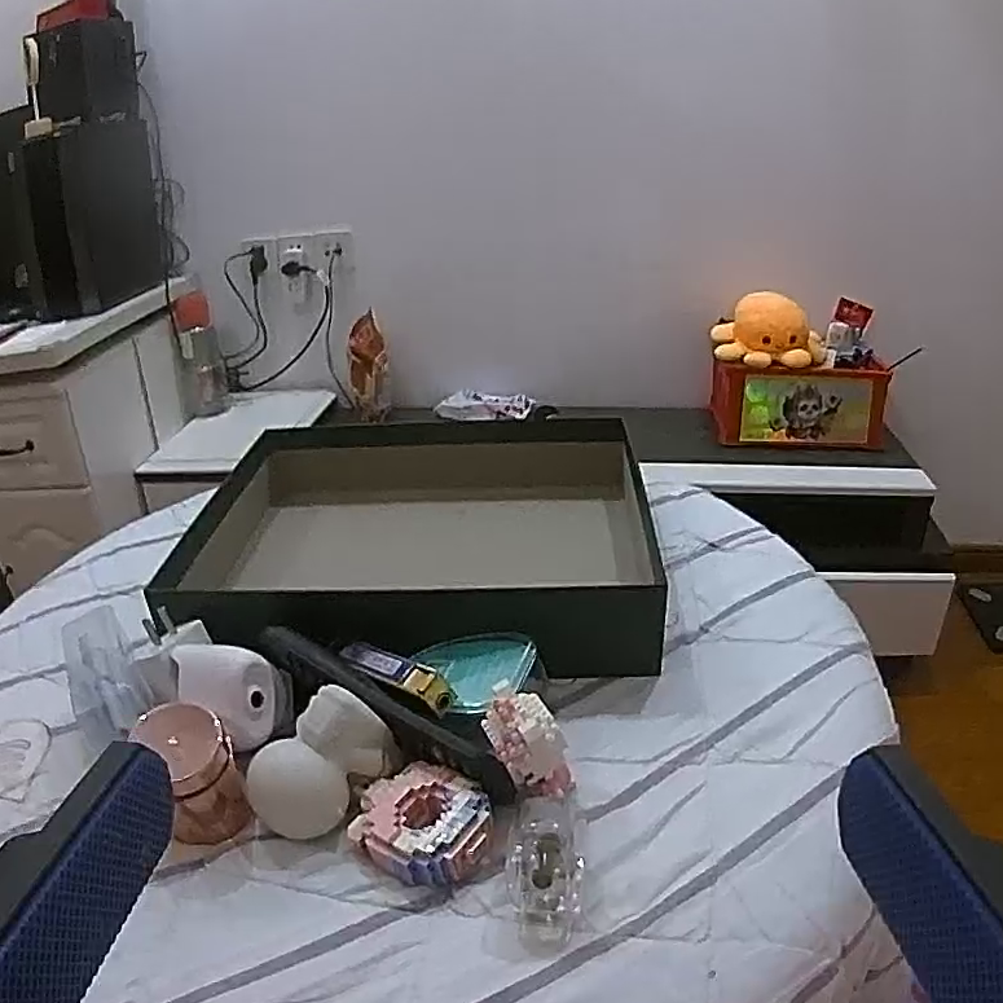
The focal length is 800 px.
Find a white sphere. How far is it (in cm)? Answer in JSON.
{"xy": [298, 791], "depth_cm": 31.7}
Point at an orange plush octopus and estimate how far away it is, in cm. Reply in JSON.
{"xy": [766, 325], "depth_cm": 134.5}
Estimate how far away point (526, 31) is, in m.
1.325
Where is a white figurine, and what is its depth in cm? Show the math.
Position in the image: (347, 727)
Edges: (310, 703), (392, 768)
Span in pixels = √((392 − 310)² + (768 − 703)²) = 105 px
True span ≈ 4.6 cm
Depth = focal length × true span / span in pixels = 800 × 4.6 / 105 = 35.0 cm
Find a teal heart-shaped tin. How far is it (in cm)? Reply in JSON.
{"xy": [483, 661], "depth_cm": 38.5}
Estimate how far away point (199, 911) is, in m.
0.284
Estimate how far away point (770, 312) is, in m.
1.342
